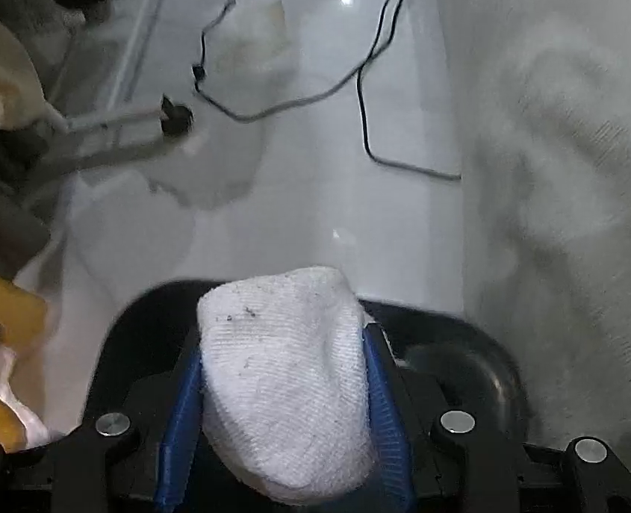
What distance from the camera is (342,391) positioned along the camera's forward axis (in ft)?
0.34

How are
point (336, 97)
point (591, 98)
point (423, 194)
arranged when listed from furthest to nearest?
point (336, 97) → point (423, 194) → point (591, 98)

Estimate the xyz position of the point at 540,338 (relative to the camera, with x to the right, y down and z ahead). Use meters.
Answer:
(0.077, 0.029, 0.142)

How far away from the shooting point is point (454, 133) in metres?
0.53

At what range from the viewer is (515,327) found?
172 mm

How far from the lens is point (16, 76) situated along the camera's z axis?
0.33m

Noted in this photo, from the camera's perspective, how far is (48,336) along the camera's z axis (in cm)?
59.3

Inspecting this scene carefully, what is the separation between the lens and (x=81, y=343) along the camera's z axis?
1.878ft

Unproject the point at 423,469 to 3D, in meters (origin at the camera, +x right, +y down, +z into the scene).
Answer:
(0.019, 0.038, 0.073)

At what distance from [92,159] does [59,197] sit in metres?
0.09

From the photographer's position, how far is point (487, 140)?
0.22m

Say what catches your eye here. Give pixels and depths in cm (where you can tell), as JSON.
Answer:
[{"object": "floor", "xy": [321, 177], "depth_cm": 55.7}, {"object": "bed", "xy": [622, 86], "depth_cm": 9.6}, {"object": "black cable", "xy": [386, 28]}, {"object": "white sock", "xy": [287, 384], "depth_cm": 10.2}]

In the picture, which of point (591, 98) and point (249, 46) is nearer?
point (591, 98)

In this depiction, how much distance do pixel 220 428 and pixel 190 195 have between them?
53.4cm

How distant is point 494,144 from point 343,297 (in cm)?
12.4

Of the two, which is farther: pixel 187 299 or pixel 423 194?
pixel 423 194

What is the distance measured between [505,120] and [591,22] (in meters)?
0.07

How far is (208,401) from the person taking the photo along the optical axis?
0.10m
